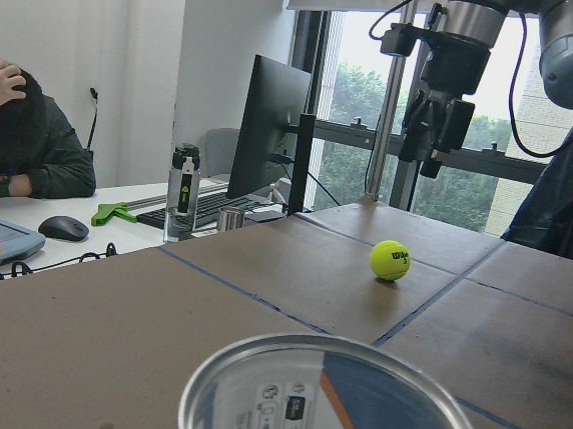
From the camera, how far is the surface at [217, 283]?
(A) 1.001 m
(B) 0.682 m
(B)
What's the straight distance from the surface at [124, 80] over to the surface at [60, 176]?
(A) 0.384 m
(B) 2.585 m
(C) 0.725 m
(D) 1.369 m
(D)
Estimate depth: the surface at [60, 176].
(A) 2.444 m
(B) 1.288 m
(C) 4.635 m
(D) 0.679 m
(B)
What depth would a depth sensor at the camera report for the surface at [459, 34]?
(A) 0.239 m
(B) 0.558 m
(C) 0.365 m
(B)
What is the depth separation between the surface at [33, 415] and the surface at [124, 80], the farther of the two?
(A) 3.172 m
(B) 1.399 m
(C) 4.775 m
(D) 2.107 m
(D)
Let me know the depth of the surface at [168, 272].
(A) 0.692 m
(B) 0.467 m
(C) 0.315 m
(A)
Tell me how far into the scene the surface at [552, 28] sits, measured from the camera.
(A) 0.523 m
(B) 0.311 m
(A)
